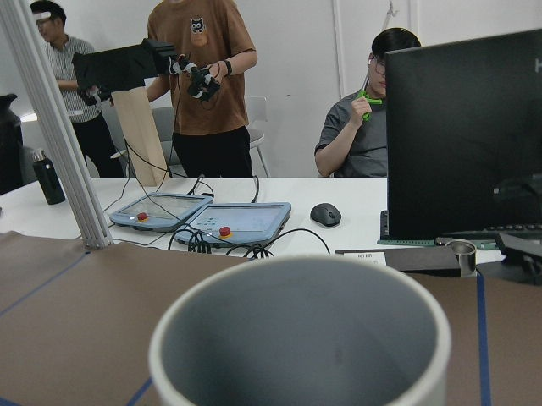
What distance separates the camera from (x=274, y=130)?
2732 mm

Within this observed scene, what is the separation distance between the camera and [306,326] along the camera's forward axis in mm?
157

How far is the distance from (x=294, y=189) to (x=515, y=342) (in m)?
0.92

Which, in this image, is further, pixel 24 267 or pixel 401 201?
pixel 24 267

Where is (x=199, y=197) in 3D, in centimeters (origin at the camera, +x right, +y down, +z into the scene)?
(-24.8, -1.4, 133.4)

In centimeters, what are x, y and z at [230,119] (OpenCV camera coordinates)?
(-19.6, -39.0, 185.8)

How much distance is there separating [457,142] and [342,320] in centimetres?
55.4

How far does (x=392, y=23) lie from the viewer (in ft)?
7.24

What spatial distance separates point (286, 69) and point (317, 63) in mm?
204

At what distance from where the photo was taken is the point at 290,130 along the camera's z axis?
2.70 meters

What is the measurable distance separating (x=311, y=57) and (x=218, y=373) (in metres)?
2.50

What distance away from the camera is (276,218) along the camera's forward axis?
1.08 meters

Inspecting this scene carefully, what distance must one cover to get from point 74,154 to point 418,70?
2.245ft

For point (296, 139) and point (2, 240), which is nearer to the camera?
point (2, 240)

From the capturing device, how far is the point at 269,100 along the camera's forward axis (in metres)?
2.65

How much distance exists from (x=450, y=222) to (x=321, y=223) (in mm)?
443

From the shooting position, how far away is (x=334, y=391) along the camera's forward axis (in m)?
0.16

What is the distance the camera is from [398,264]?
0.74m

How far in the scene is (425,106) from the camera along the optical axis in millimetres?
594

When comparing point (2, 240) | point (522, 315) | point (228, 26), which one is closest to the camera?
point (522, 315)

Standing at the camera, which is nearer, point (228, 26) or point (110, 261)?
point (110, 261)

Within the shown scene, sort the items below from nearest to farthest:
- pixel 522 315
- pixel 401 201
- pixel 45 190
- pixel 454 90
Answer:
pixel 522 315, pixel 454 90, pixel 401 201, pixel 45 190

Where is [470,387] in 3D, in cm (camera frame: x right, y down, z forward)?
(22.4, 21.1, 44.1)
